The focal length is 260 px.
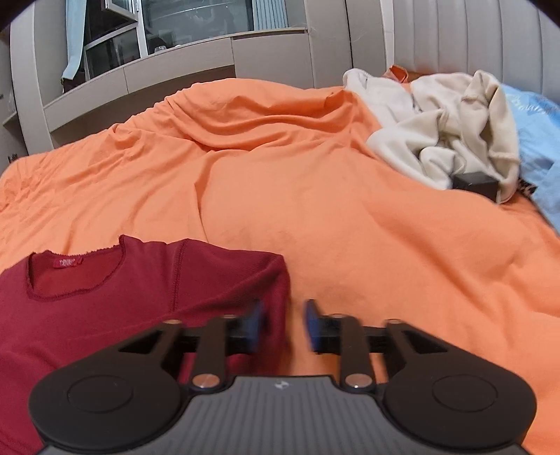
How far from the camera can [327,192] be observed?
0.241m

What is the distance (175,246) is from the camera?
0.230 metres

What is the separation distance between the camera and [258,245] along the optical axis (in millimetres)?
206

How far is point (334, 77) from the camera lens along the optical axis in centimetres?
137.8

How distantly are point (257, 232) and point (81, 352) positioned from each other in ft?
0.576

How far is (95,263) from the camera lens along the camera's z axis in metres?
0.245

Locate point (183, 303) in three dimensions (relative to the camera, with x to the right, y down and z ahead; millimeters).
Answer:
(-76, 46, 185)

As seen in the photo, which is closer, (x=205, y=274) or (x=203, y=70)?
(x=205, y=274)

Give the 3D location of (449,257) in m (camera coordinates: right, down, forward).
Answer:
(0.124, 0.011, 0.164)

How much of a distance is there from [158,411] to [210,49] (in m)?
1.638

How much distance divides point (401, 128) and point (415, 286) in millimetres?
294

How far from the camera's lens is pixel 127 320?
0.570ft

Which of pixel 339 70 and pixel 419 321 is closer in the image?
pixel 419 321

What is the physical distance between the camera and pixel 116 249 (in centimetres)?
26.3

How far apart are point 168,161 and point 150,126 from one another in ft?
0.647

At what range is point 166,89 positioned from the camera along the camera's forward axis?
1304mm

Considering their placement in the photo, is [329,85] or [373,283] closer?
[373,283]
